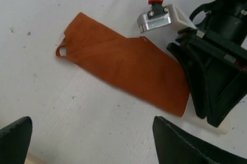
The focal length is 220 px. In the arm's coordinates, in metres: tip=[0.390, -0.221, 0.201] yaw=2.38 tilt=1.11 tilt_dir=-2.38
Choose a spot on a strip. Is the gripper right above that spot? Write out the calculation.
Strip: pixel (127, 65)
Going straight down, the gripper lands at: (85, 132)
Error right in the image: about 0.063 m
Error up in the image: about 0.105 m
Image right, in the arm's axes = (cos(yaw), sin(yaw)) = (cos(2.38), sin(2.38)) = (-0.724, 0.690)
Image up, in the arm's axes = (-sin(yaw), cos(yaw)) = (-0.690, -0.724)
Move = error right * image right + error up * image up = 0.063 * (-0.724, 0.690) + 0.105 * (-0.690, -0.724) = (-0.118, -0.033) m
Goal = tip + move = (0.390, -0.221) + (-0.118, -0.033) = (0.272, -0.254) m
Distance to move = sqrt((-0.118)^2 + (-0.033)^2) = 0.123 m
Lined up (within 0.02 m)? 0.123 >= 0.02, so no
